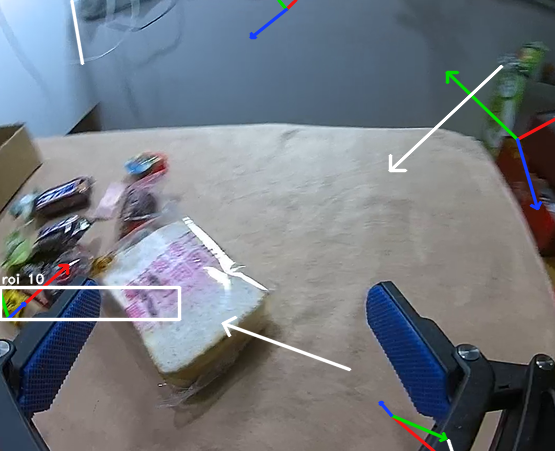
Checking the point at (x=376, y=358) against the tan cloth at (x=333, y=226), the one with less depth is the point at (x=376, y=358).
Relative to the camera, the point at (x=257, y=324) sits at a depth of 20 cm.
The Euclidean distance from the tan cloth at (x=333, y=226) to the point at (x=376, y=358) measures 12 cm.
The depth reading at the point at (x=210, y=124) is 82 cm.
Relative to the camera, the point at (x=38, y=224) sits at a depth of 28 cm.
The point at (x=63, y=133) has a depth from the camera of 67 cm.
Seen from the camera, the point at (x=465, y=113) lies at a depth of 72 cm.
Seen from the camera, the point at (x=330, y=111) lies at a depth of 76 cm.
